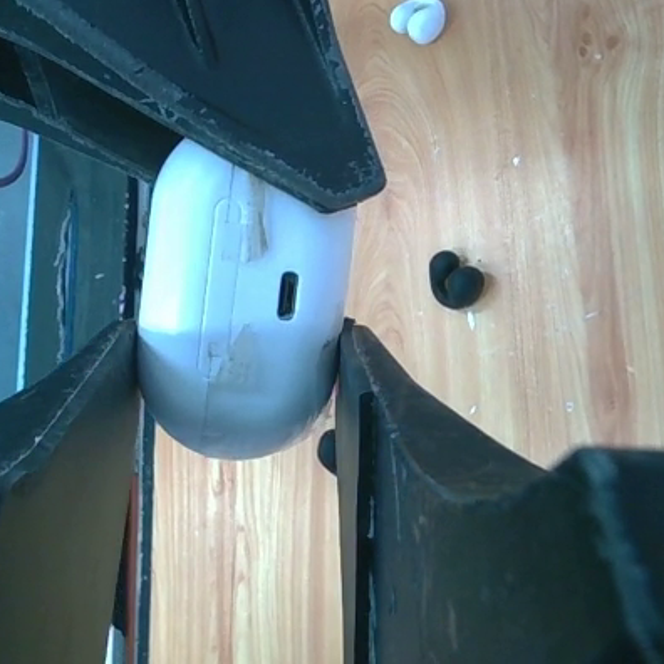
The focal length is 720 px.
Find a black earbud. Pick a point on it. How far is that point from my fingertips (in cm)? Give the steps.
Where the fingertips would meet: pixel (227, 344), depth ≈ 14.9 cm
Black earbud: pixel (458, 282), depth ≈ 30.4 cm
Ahead = object depth - fingertip depth = 30.4 - 14.9 = 15.5 cm
Right of the fingertips ≈ 9.2 cm
Down from the fingertips ≈ -0.7 cm
Total distance = √(ahead² + right² + down²) = √(15.5² + 9.2² + (-0.7)²) = 18.0 cm
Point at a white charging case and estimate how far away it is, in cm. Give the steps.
Pixel: (245, 252)
Edge pixels: (141, 291), (342, 317)
Apparent size = √((342 - 141)² + (317 - 291)²) = 203 px
True size ≈ 3.8 cm
Distance from the camera = focal length · true size / apparent size = 720 · 3.8 / 203 = 13.5 cm
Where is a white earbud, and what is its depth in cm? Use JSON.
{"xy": [418, 17], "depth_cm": 33.7}
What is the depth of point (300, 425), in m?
0.134
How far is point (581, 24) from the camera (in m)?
0.296
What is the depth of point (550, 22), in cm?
30.5
